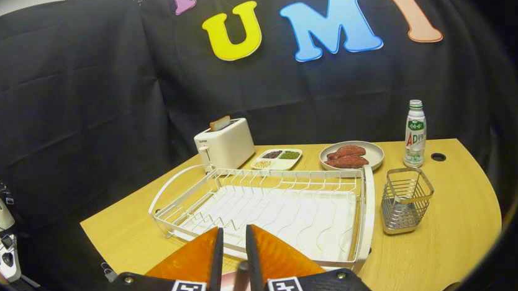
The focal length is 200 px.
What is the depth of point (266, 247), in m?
0.108
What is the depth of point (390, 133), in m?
0.597
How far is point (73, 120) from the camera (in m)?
0.770
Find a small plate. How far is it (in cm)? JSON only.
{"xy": [277, 163], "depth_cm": 65.2}
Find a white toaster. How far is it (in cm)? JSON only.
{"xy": [225, 146], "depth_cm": 64.5}
